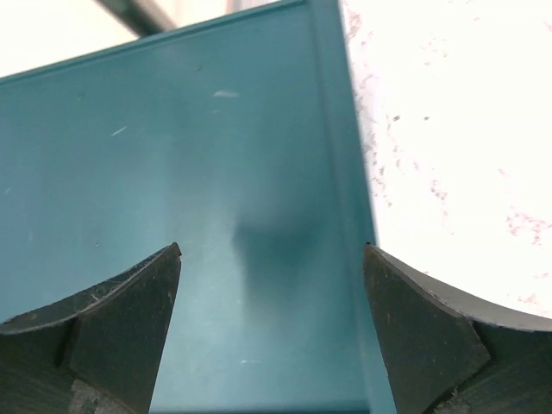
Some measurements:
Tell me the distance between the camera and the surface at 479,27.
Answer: 0.310 m
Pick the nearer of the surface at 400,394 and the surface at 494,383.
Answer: the surface at 494,383
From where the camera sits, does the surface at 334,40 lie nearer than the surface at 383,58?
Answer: yep
